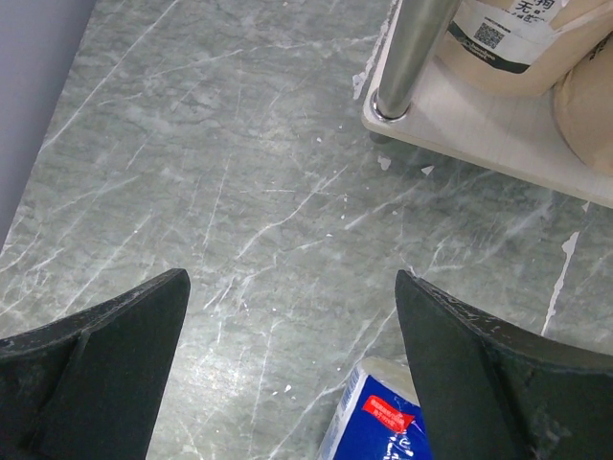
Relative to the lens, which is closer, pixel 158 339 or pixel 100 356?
pixel 100 356

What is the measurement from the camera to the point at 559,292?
0.33m

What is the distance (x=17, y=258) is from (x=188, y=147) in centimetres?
20.2

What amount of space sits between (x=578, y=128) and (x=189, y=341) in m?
0.35

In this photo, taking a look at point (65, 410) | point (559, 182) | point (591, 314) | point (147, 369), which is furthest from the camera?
point (591, 314)

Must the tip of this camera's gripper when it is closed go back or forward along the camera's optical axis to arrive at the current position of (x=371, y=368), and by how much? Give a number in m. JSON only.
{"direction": "forward", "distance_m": 0.121}

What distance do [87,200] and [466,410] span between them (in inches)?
14.99

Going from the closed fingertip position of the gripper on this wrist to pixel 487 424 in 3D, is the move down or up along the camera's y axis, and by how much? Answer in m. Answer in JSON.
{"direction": "down", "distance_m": 0.018}

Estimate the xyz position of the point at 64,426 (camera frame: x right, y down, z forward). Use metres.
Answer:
(-0.049, 0.040, 0.075)

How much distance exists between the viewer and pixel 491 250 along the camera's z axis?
0.33 metres

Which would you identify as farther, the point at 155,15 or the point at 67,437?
the point at 155,15

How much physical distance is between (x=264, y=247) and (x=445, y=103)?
0.19m

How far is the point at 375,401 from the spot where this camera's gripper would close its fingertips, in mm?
142

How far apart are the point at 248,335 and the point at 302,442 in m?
0.11

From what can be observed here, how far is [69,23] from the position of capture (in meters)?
0.37

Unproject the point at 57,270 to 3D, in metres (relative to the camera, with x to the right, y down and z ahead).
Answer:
(-0.241, 0.037, 0.361)

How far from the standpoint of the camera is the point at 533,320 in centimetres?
32.5

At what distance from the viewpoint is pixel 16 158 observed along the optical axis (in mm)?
362

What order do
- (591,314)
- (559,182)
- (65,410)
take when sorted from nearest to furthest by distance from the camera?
1. (65,410)
2. (559,182)
3. (591,314)

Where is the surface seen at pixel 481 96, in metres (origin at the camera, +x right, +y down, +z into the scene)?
(0.130, -0.100, 0.274)

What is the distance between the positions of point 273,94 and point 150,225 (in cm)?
17.0

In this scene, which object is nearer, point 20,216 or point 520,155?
point 520,155

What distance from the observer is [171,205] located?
1.166ft

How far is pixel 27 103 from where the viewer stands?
0.36 meters

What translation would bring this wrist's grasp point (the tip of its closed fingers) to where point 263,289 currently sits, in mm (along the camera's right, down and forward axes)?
(-39, 34, 195)

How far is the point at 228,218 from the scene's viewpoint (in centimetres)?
35.1

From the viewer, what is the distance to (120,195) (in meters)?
0.36
